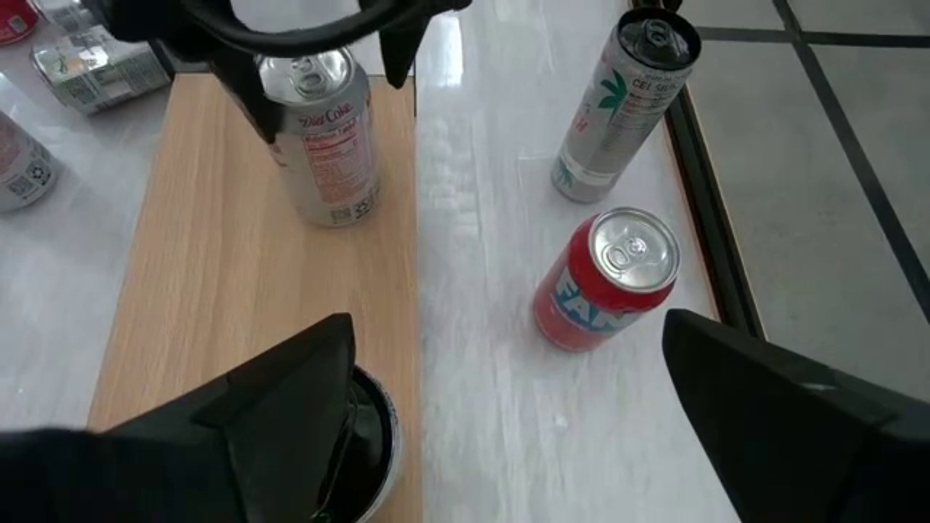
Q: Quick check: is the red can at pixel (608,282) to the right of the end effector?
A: Yes
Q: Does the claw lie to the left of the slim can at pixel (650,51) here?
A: Yes
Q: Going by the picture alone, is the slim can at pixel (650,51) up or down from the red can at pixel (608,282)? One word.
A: Up
